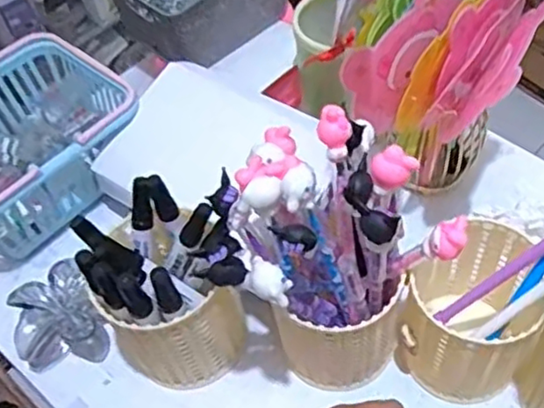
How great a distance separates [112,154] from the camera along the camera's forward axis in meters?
0.526

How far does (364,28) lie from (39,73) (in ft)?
0.978

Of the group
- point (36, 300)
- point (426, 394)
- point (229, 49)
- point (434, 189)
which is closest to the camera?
point (426, 394)

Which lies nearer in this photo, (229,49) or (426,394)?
(426,394)

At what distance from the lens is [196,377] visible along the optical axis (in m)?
0.451

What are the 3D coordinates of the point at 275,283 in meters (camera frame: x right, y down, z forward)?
(0.003, 0.040, 0.333)

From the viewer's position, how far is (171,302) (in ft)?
1.247

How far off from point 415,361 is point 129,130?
27.8 centimetres

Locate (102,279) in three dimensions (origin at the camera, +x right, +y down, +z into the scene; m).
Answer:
(-0.088, 0.040, 0.363)

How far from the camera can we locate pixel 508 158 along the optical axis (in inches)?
21.56

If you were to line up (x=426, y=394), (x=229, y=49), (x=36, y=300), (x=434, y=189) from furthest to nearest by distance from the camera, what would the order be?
(x=229, y=49) > (x=434, y=189) > (x=36, y=300) > (x=426, y=394)

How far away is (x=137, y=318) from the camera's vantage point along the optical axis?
1.276 feet

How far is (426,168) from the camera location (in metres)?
0.511

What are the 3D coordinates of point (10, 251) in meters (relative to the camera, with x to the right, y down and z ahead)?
(-0.194, 0.035, 0.524)

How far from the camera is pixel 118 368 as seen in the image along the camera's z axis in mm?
477

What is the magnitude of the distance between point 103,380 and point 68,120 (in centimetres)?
22.2

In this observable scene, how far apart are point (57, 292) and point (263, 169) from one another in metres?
0.205

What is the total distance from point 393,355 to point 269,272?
0.542 feet

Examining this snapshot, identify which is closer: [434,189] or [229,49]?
[434,189]

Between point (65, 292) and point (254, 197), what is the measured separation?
0.203 metres

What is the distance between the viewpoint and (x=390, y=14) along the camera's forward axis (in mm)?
411

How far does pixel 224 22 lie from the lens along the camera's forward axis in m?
0.580
